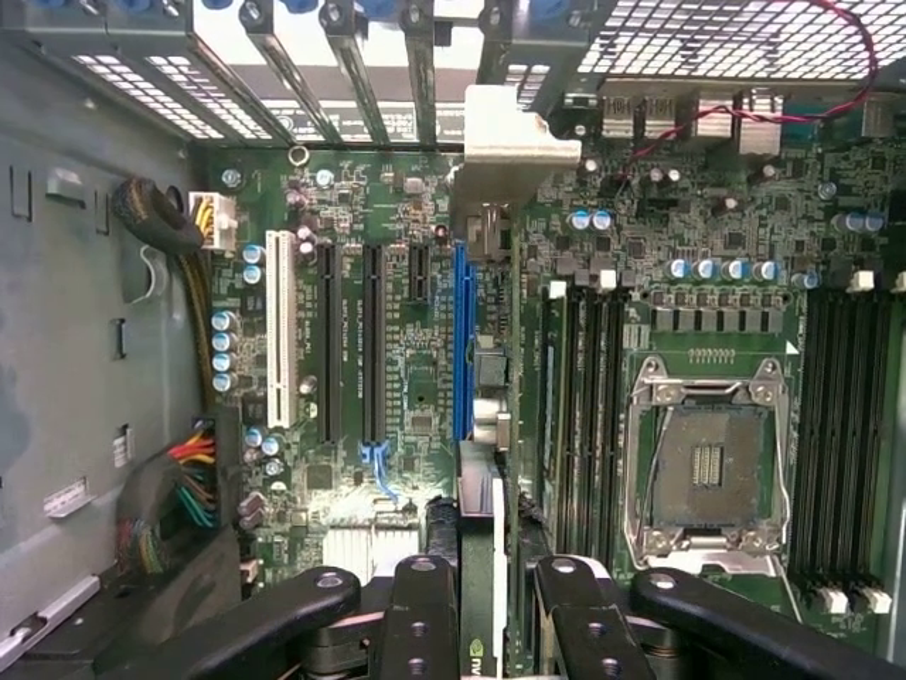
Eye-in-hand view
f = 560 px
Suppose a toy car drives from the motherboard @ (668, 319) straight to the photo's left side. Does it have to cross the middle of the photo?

yes

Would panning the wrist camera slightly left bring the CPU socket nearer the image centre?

no

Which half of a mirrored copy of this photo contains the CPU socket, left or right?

left

